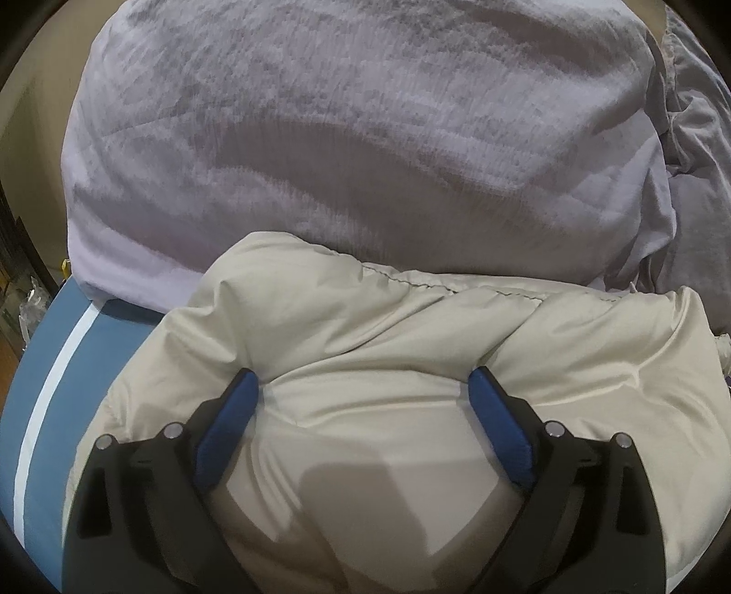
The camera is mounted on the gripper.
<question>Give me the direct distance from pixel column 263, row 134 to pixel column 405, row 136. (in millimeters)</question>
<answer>Approx. 64 millimeters.</answer>
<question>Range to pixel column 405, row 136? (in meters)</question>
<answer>Approx. 0.103 meters.</answer>
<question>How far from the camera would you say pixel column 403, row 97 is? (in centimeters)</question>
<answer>Approx. 9.5 centimeters.</answer>
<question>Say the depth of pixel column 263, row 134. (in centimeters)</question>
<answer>Approx. 10.7 centimeters.</answer>
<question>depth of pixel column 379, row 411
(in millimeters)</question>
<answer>Approx. 107 millimeters.</answer>
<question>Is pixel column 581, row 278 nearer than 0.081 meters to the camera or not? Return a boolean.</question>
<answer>False</answer>
